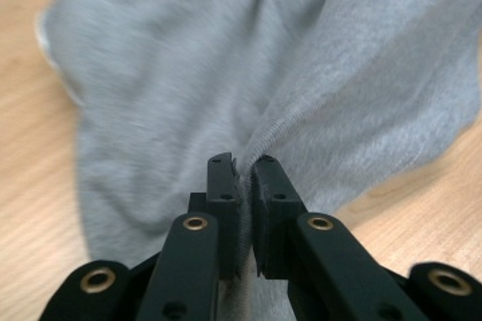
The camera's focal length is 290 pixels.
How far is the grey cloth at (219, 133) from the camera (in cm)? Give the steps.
Actual size ≈ 22.7 cm
Endpoints: (79, 133), (457, 133)
Apparent size = 457 - 79 = 378 px
Distance = focal length * actual size / apparent size = 290 * 22.7 / 378 = 17.4 cm
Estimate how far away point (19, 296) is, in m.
0.136
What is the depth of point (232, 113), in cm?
17.7
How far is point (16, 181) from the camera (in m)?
0.165
